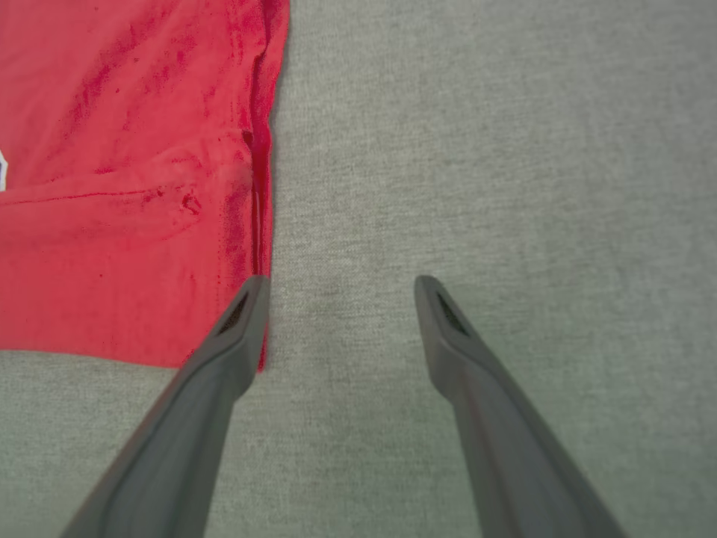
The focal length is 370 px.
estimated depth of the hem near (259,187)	6 inches
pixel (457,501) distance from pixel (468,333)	3 inches
